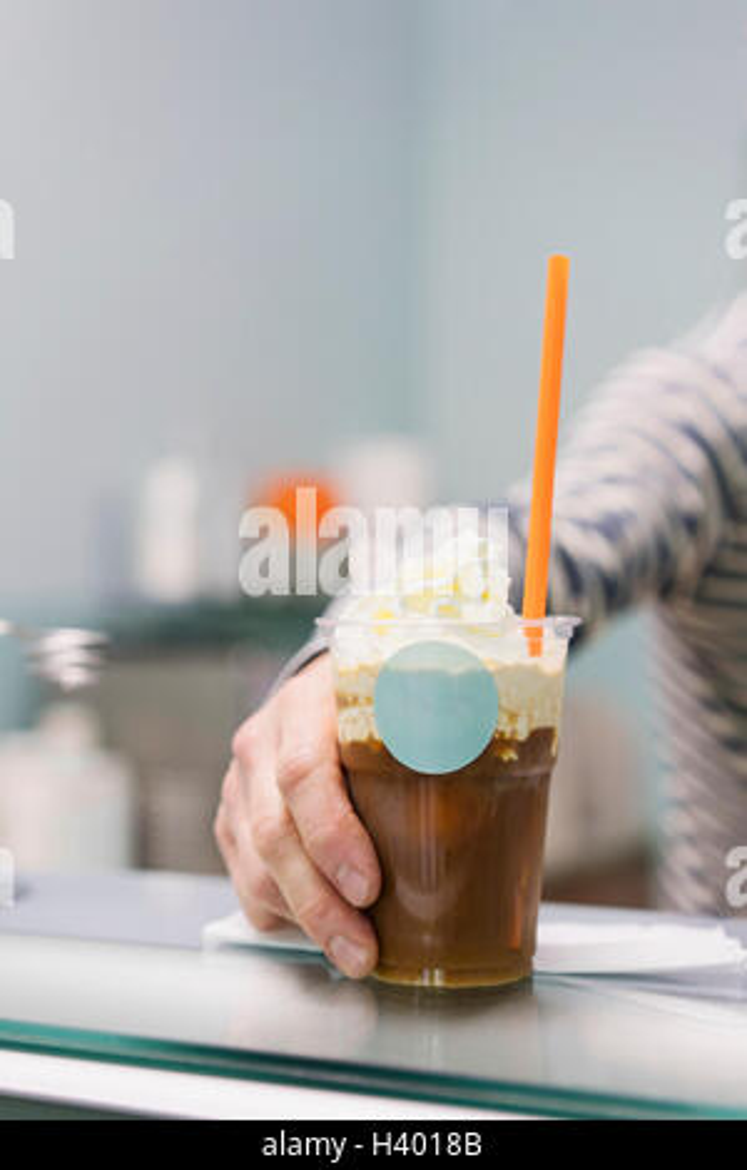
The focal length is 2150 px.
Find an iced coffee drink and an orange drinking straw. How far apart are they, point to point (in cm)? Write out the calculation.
Iced coffee drink: pixel (449, 770), depth ≈ 73.4 cm
Orange drinking straw: pixel (544, 451), depth ≈ 75.7 cm
Offset in the image plane ≈ 11.6 cm
Depth offset = 75.7 - 73.4 = 2.3 cm
Distance = √(offset in the image plane² + depth offset²) = √(11.6² + 2.3²) = 11.8 cm
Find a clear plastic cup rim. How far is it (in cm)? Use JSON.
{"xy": [451, 623], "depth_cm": 73.8}
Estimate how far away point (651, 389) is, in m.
1.127
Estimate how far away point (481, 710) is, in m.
0.733
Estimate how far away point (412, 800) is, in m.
0.739
